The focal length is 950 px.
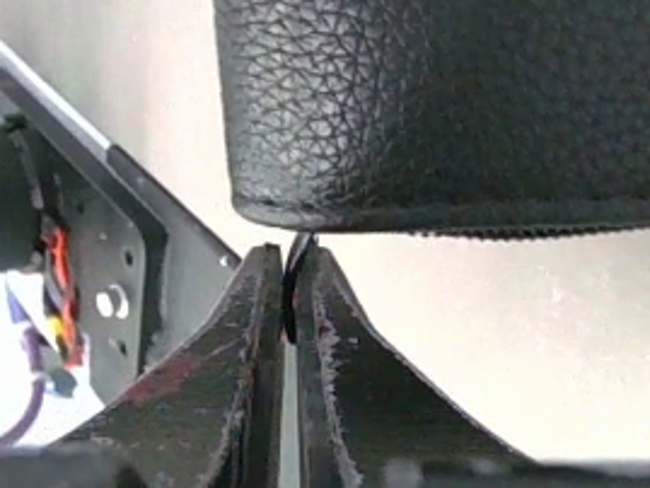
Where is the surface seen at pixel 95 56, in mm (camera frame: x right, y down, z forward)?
(-87, -71, 354)

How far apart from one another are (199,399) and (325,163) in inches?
1.74

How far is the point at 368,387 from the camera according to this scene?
0.305 ft

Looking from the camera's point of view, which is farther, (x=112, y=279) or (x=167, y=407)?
(x=112, y=279)

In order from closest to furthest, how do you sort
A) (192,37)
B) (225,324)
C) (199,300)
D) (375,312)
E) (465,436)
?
(465,436)
(225,324)
(375,312)
(192,37)
(199,300)

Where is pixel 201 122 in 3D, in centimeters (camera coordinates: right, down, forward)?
(-4.0, -4.0, 30.2)

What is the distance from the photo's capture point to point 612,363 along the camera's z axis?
0.639 feet

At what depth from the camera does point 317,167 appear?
12.5 centimetres

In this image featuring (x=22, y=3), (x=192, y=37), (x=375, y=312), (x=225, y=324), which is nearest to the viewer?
(x=225, y=324)

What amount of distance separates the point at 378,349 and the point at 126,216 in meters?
0.246

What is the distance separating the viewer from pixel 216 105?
0.293 m

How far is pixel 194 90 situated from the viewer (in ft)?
0.990

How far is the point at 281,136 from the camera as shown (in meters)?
0.126

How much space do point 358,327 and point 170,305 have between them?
0.797ft

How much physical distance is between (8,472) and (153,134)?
1.001 feet

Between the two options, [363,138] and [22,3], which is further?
[22,3]

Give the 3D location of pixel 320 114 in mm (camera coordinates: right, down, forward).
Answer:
(-1, -17, 123)

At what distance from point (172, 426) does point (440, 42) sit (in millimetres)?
60

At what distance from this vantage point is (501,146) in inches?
4.69

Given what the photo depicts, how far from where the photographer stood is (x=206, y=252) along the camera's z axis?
12.44 inches

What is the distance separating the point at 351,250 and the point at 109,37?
14.3 cm

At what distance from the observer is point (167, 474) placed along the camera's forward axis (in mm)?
69

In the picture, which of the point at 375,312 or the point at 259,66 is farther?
the point at 375,312
